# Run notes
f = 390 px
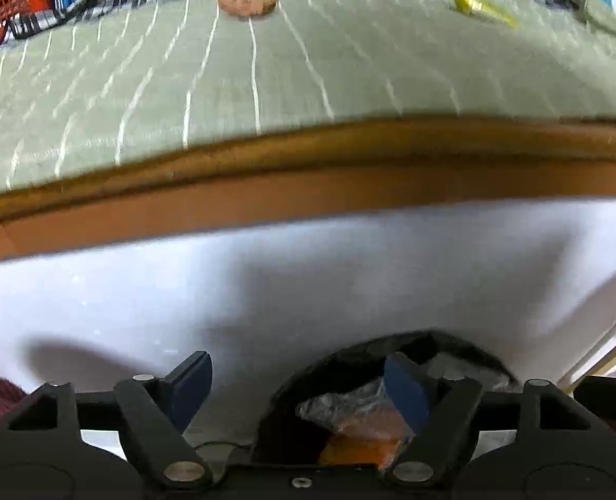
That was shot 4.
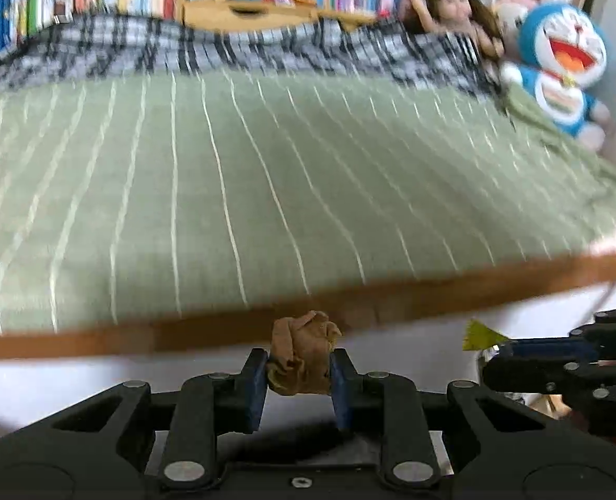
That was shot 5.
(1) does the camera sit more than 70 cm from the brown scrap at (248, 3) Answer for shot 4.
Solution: Nope
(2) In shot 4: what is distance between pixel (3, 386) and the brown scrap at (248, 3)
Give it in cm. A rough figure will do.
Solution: 35
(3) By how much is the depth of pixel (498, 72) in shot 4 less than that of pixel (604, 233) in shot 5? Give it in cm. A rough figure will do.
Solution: 9
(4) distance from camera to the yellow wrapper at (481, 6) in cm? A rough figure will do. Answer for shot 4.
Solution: 30
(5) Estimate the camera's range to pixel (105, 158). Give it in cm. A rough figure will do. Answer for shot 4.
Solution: 15
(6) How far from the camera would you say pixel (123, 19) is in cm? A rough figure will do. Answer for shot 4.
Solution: 31
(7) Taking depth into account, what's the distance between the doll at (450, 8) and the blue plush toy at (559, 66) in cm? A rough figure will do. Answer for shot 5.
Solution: 23
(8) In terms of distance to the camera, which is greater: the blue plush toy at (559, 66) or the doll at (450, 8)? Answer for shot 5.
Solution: doll
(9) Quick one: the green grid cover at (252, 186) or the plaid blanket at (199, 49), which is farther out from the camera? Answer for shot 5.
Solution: plaid blanket
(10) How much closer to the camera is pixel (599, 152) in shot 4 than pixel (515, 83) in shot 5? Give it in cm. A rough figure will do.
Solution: 32
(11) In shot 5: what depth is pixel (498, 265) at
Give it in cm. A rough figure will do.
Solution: 22
